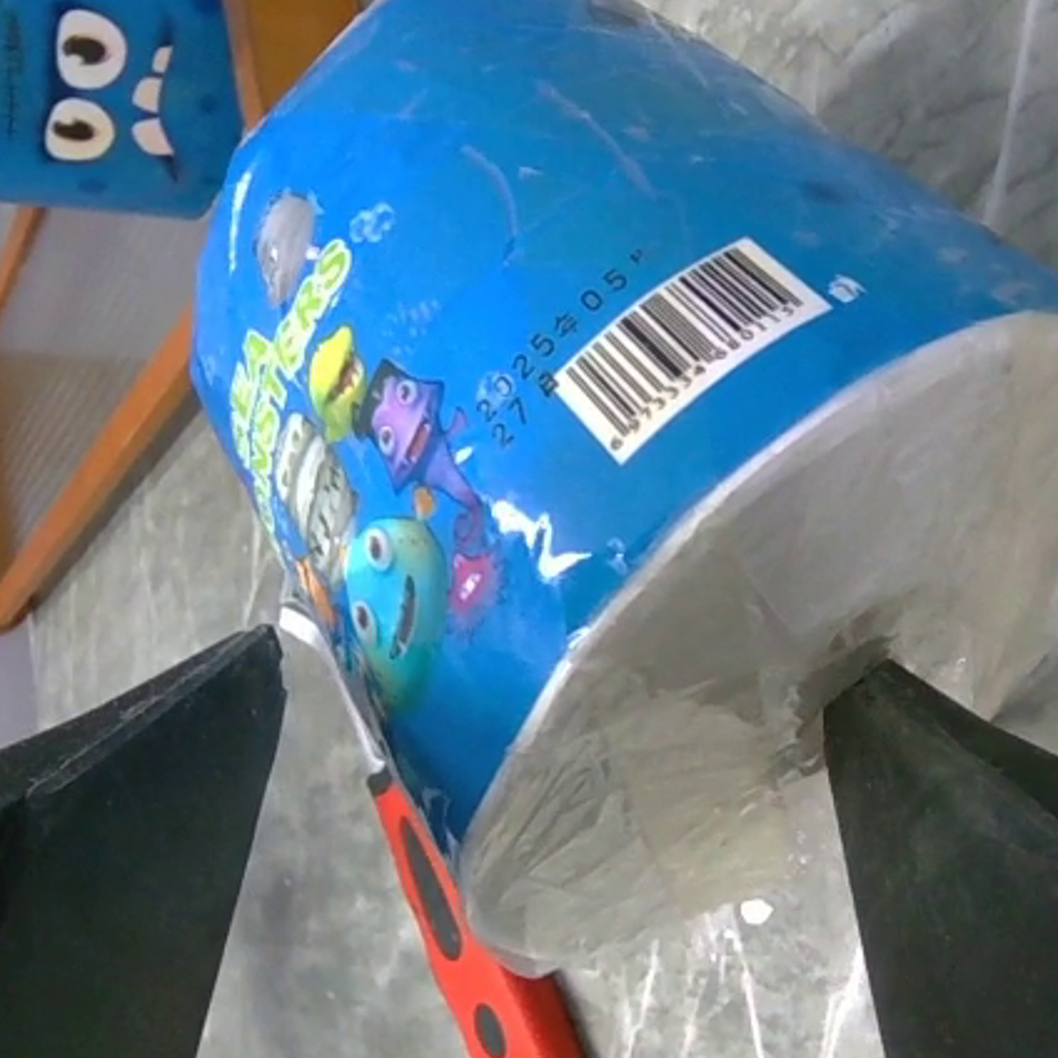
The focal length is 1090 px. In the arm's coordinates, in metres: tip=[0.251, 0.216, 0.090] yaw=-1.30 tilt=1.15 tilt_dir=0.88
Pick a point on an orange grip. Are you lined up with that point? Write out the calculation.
Orange grip: at (517, 1031)
Where the gripper would land, going straight down: (544, 657)
Error right in the image ≈ -0.099 m
Error up in the image ≈ -0.110 m
Image right, in the arm's axes = (cos(yaw), sin(yaw)) = (cos(-1.30), sin(-1.30)) = (0.267, -0.964)
Image up, in the arm's axes = (-sin(yaw), cos(yaw)) = (0.964, 0.267)
Move = error right × image right + error up × image up = -0.099 × (0.267, -0.964) + (-0.110) × (0.964, 0.267) = (-0.132, 0.066) m
Target = tip + move = (0.251, 0.216) + (-0.132, 0.066) = (0.119, 0.282) m
Distance to move = √((-0.132)² + 0.066²) = 0.148 m
Lined up (within 0.02 m)? 0.148 ≥ 0.02, so no
